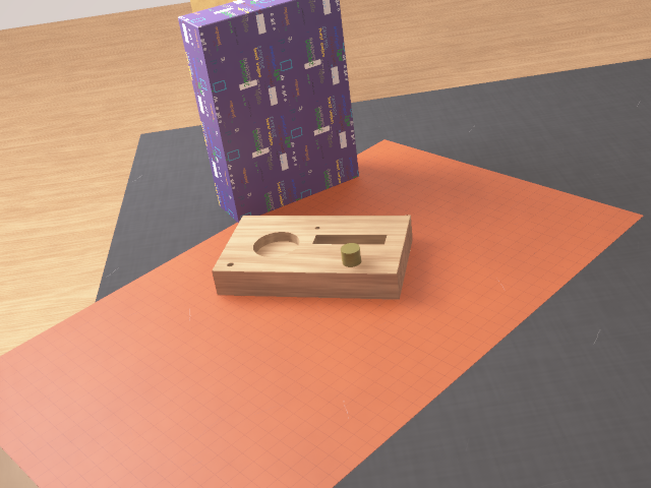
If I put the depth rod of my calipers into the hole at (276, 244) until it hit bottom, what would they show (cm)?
1.0 centimeters.
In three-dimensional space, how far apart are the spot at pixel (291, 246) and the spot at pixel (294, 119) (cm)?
14.3 centimeters.
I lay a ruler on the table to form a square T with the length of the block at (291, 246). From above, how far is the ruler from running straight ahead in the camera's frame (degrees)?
12 deg.
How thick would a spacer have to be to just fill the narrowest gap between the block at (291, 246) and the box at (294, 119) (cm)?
3.2 centimeters.
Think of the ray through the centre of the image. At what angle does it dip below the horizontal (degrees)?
32 deg.
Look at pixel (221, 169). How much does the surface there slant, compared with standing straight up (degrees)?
0 deg.
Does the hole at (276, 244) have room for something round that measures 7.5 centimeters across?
No.
